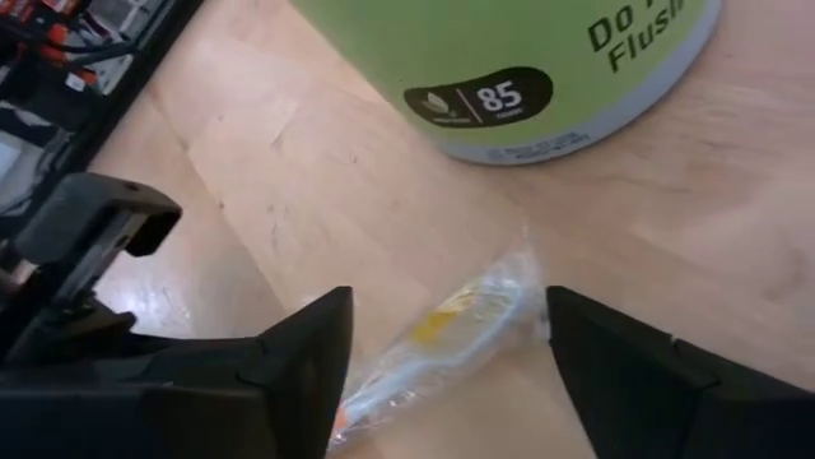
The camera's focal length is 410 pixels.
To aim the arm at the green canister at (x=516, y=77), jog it 1.3 centimeters to the right and 5.6 centimeters up.
